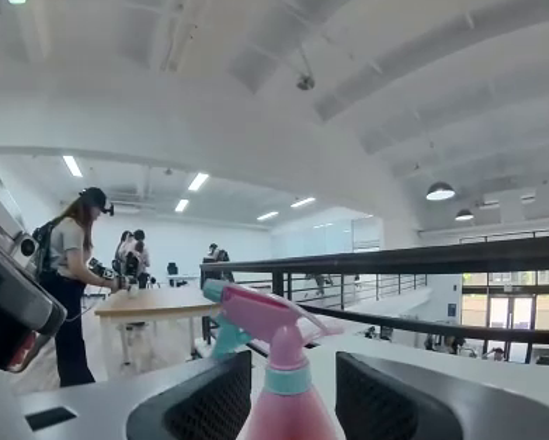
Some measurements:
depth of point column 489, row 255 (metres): 0.37
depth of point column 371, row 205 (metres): 4.57
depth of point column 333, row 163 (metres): 4.06
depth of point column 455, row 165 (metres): 4.04
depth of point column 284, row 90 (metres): 3.27
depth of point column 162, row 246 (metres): 5.69
